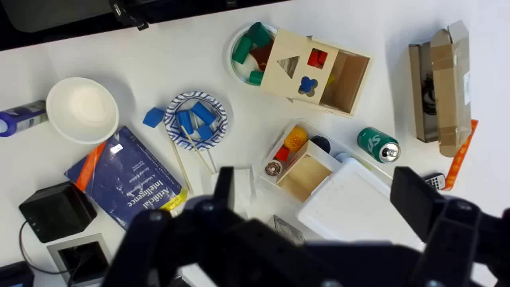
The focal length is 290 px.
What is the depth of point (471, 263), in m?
0.080
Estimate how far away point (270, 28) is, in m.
0.673
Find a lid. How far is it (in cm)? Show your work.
Position in the image: (450, 41)
Opposite edges: (448, 26), (453, 156)
Span in pixels = √((453 - 448)² + (156 - 26)²) = 130 px
True span ≈ 30.3 cm
Depth = focal length · true span / span in pixels = 290 · 30.3 / 130 = 67.6 cm
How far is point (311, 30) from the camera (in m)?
0.706
